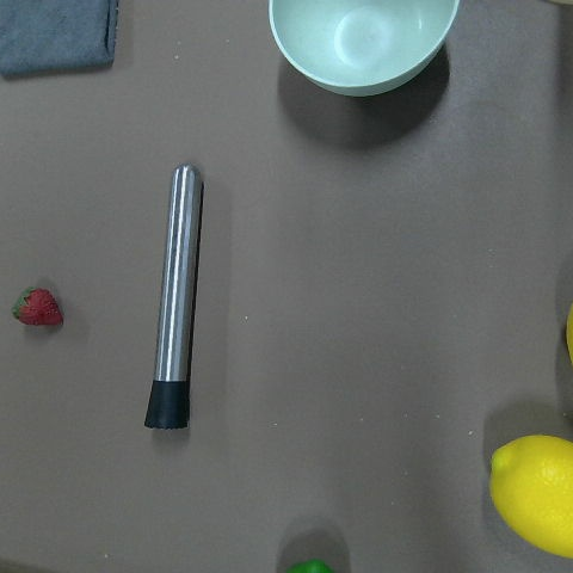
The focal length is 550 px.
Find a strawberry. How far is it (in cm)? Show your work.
Location: (36, 307)
Edge pixels: (37, 288), (37, 325)
Span in the image = 325 - 288 = 37 px
Actual span ~ 3.0 cm
Depth = focal length * actual span / span in the image = 550 * 3.0 / 37 = 44.6 cm
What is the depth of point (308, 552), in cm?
40.2
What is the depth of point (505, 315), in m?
0.393
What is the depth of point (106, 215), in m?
0.470
